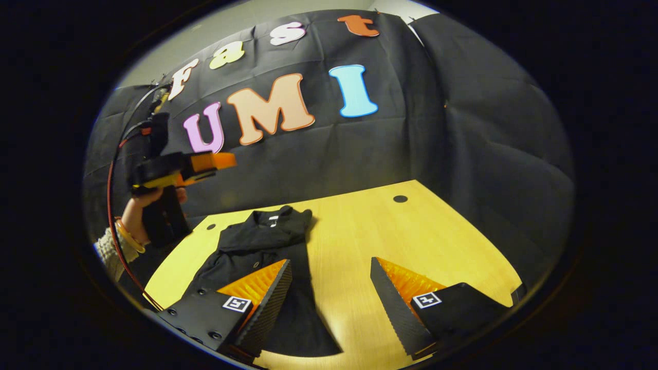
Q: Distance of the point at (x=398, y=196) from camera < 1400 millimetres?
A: Yes
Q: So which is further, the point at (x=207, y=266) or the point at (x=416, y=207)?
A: The point at (x=416, y=207)
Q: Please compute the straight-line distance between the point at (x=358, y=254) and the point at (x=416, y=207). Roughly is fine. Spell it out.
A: Two hundred sixty-six millimetres
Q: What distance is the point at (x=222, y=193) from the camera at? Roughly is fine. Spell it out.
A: Seven hundred eighty millimetres
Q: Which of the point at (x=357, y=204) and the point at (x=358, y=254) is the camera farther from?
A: The point at (x=357, y=204)
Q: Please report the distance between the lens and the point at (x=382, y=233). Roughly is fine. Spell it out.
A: Three hundred ninety-six millimetres
